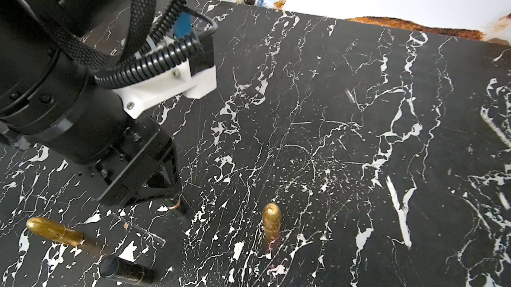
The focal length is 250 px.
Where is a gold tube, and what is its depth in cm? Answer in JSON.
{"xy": [41, 226], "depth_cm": 27.4}
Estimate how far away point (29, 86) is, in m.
0.120
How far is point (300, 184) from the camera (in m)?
0.320
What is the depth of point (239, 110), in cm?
38.5
